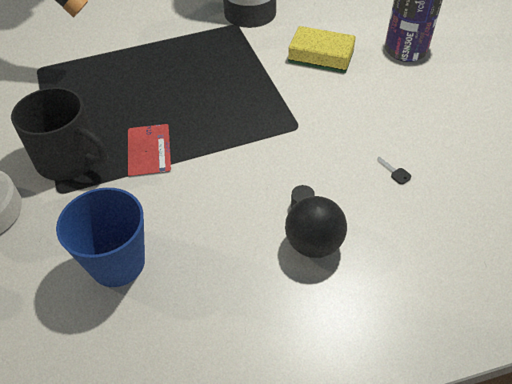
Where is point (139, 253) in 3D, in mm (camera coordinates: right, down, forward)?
(-119, 63, 540)

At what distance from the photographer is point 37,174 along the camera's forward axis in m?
0.665

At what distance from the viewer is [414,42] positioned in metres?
0.764

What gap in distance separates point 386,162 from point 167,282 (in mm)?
309

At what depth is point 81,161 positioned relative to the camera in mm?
647

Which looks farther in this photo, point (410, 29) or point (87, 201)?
point (410, 29)

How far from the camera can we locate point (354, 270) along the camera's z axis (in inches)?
22.45

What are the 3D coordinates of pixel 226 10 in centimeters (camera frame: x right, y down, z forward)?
(-4.8, -29.6, 86.1)

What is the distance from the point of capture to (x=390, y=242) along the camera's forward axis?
1.943 feet

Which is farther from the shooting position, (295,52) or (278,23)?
(278,23)

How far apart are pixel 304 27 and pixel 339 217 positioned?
0.384 m

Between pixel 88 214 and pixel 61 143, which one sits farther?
pixel 61 143

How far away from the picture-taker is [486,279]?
22.09 inches

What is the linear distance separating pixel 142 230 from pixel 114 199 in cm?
5.7

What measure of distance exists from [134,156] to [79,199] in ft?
0.498

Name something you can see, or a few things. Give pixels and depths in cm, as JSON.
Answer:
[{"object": "key", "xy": [397, 174], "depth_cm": 65.2}, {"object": "cup", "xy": [105, 232], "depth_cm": 58.1}]

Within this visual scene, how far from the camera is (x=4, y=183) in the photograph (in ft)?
2.002

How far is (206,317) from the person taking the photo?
0.538 m
